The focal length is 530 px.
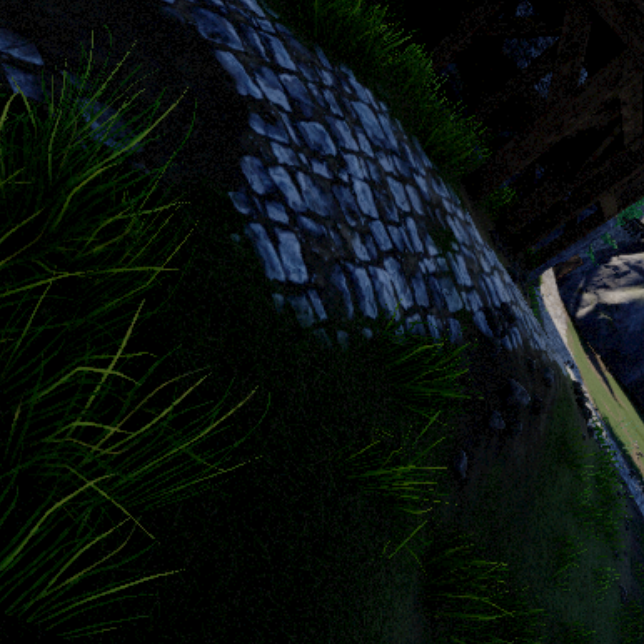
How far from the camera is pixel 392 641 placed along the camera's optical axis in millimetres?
3157

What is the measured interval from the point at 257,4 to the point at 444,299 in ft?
9.81

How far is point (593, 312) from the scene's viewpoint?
39250 mm

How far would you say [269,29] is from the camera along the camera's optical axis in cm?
442

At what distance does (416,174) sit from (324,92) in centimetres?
137

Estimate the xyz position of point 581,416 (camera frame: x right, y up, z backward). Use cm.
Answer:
(543, -197, -1087)

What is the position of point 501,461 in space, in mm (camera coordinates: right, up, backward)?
(1833, -1413, -5326)

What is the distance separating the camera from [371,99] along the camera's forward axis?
535 cm

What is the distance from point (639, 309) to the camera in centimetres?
3831

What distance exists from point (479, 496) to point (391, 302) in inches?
93.1

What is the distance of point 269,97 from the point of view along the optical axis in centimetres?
382

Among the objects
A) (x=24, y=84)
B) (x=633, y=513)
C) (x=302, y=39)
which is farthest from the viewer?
(x=633, y=513)

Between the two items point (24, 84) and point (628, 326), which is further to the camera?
point (628, 326)

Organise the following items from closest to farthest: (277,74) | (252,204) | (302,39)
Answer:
1. (252,204)
2. (277,74)
3. (302,39)

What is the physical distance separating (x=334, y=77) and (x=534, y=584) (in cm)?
614

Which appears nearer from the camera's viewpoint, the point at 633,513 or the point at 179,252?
the point at 179,252

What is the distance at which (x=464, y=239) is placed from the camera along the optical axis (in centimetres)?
580

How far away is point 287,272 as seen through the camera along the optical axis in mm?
2983

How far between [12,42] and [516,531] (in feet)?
20.4

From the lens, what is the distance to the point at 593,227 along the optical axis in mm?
13664

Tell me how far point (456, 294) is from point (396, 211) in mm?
1010

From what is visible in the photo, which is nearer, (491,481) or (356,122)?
(356,122)

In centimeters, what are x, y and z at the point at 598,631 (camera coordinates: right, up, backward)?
(484, -540, -911)
